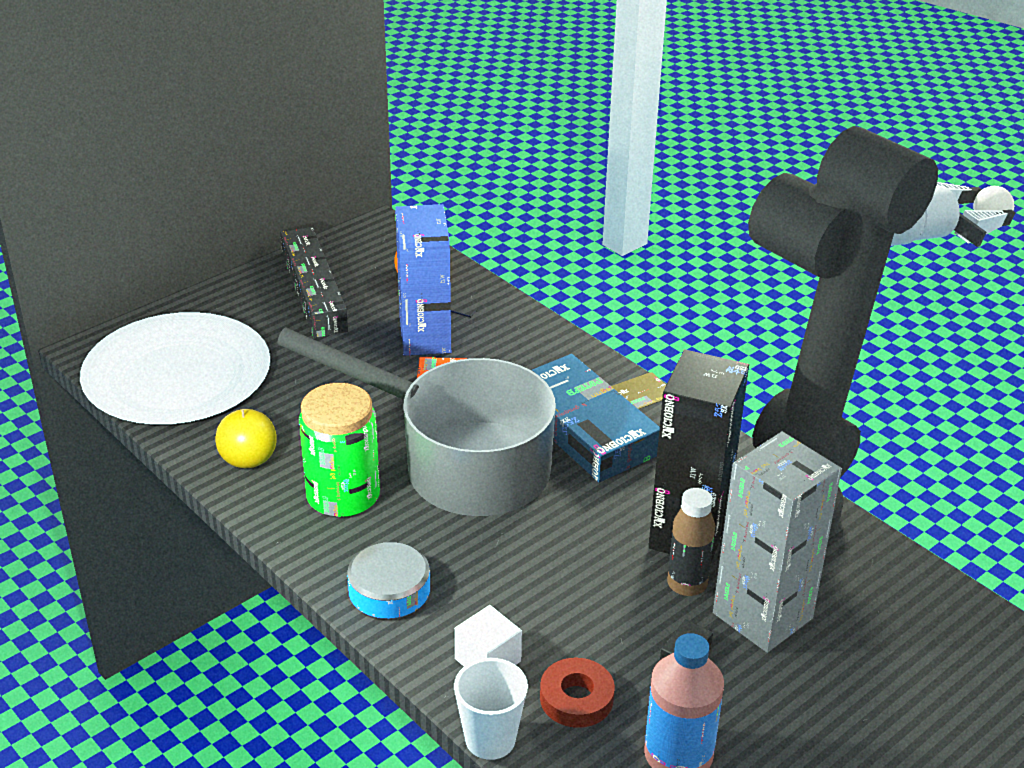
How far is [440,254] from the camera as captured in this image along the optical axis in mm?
1813

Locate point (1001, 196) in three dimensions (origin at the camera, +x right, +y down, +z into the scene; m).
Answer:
(0.533, -0.204, 1.627)

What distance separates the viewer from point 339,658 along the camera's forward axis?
231.1 centimetres

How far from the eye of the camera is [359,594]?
1524 mm

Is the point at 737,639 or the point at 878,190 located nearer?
the point at 878,190

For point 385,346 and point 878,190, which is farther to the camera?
point 385,346

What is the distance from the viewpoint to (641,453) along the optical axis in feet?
5.665

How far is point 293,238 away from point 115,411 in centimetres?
39.8

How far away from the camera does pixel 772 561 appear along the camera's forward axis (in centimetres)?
144.0

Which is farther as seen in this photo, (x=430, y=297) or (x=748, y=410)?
(x=748, y=410)

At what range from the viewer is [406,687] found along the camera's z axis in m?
1.464

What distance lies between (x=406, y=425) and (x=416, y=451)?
3.1 centimetres

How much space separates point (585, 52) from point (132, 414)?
2.546 meters

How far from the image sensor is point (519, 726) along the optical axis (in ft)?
4.684

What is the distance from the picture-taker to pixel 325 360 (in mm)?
1713

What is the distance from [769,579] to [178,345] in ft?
2.777

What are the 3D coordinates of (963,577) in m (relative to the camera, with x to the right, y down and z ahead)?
(0.482, 0.207, 1.595)
